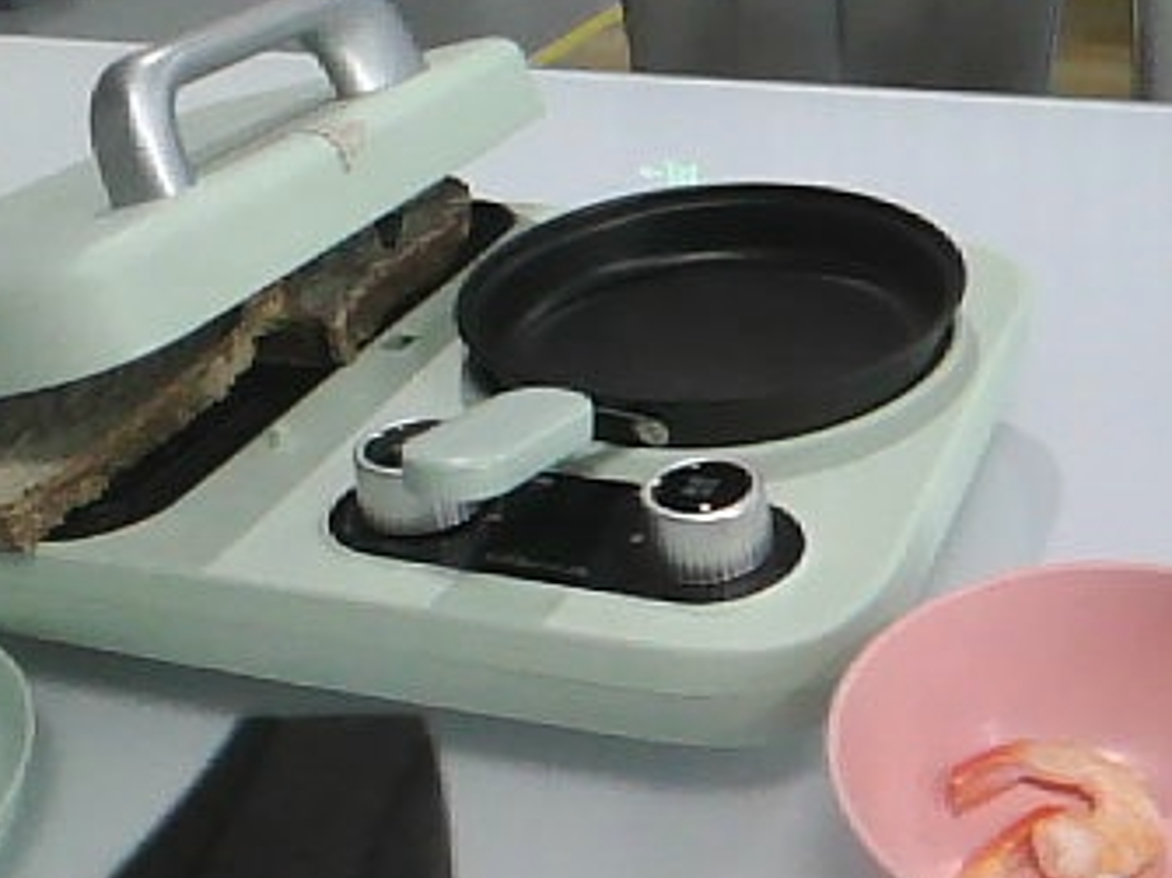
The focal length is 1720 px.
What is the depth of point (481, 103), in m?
0.593
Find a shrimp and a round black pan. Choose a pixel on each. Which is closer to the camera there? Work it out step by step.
Shrimp: pixel (1103, 837), depth: about 40.7 cm
Round black pan: pixel (722, 313), depth: about 58.7 cm
Comparison: 40.7 < 58.7
Closer: shrimp
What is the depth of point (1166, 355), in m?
0.665
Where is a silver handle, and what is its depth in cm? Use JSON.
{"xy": [341, 22], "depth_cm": 54.9}
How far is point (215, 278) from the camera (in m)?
0.466
